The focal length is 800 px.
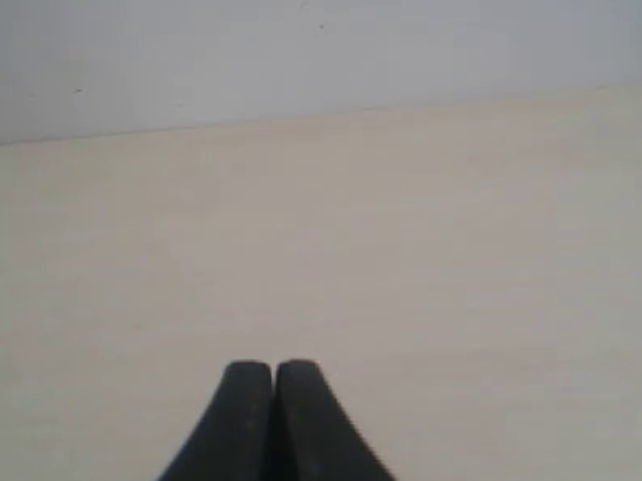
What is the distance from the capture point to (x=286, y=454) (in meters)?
0.094

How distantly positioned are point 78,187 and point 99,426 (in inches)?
10.62

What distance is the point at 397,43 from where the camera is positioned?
697 millimetres

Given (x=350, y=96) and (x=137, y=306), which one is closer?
(x=137, y=306)

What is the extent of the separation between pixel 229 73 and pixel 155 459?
0.391m

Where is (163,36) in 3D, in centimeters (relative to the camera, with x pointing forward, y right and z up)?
(66.1, -13.3, 17.2)

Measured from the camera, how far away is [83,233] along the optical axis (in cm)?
57.0

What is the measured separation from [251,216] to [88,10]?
0.228 metres

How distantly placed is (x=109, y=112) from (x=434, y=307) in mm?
362

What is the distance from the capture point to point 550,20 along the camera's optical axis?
0.707 meters

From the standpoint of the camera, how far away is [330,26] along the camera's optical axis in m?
0.679

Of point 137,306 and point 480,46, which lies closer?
point 137,306

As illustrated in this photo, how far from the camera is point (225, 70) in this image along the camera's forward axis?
2.256ft

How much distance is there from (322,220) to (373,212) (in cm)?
3.8

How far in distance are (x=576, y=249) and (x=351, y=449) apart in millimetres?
473

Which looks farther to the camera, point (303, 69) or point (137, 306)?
point (303, 69)

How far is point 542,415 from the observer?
16.20 inches

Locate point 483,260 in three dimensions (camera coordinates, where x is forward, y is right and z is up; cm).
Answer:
(52.8, 10.5, -1.3)

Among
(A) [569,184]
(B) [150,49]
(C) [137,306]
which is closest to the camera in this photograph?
(C) [137,306]

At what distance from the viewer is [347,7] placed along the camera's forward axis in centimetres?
67.1

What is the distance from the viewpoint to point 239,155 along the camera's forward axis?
0.669 meters

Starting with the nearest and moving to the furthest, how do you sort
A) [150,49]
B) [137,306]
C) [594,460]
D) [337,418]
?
[337,418] → [594,460] → [137,306] → [150,49]

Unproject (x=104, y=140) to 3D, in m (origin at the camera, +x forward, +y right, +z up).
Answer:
(0.701, -0.193, 0.089)
